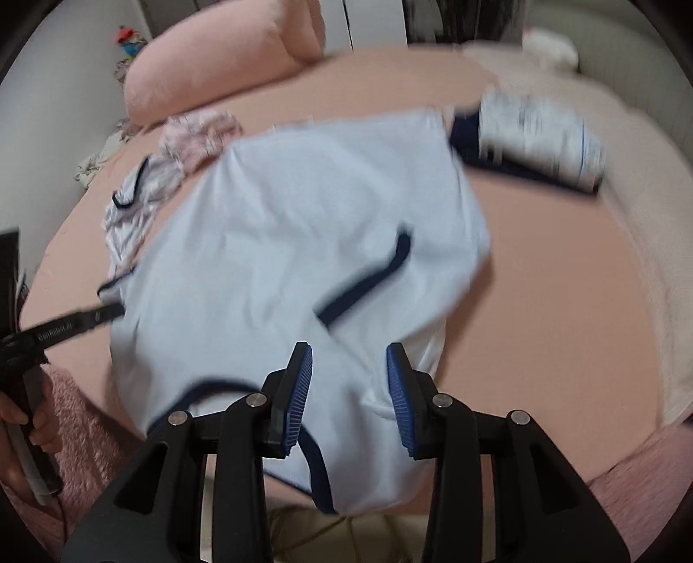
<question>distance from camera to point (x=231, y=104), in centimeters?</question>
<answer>68.6 centimeters</answer>
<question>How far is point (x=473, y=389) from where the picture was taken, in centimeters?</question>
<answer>17.3 centimeters</answer>
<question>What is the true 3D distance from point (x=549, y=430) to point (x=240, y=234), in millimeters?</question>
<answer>361 millimeters</answer>
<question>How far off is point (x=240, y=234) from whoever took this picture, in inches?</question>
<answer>11.3 inches</answer>
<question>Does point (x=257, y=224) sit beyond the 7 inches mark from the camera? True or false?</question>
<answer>true</answer>
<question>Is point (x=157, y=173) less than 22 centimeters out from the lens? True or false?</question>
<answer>false</answer>
